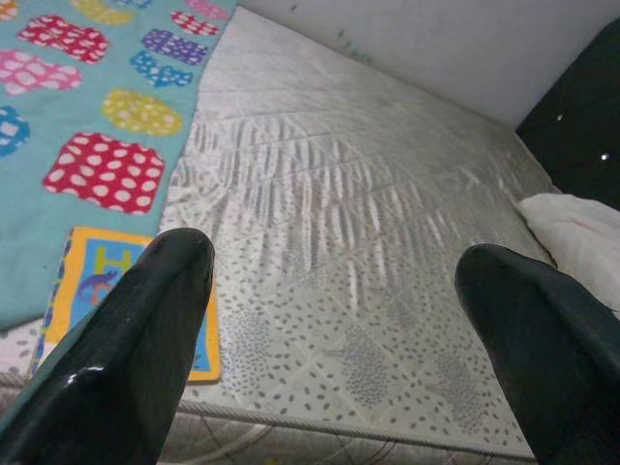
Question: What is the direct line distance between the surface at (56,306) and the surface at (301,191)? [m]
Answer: 0.435 metres

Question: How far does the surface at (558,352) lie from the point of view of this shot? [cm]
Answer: 6.7 centimetres

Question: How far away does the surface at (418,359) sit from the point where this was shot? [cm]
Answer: 55.7 centimetres

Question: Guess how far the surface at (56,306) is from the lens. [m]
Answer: 0.397 metres

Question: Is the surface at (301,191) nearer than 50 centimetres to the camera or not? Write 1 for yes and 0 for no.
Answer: 0

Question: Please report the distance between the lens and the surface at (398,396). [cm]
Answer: 50.1 centimetres

